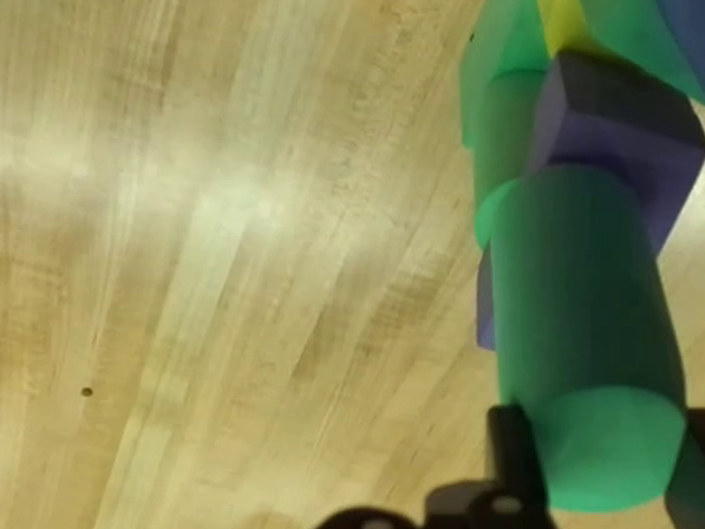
With y measured upward from the image's bottom edge, is the y of the green cylinder seen at (588,353) less than the y of the purple block seen at (615,121)?
=> Yes.
If something struck the green cylinder seen at (588,353) on its right as seen in the photo, would the green cylinder seen at (588,353) move toward the middle or the edge of the frame?
=> The middle.
Would the purple block seen at (615,121) mostly fit inside a crop of the image's left half?
=> No.
Pushing it toward the image centre, which direction does the green cylinder seen at (588,353) go: left or right?
=> Left.
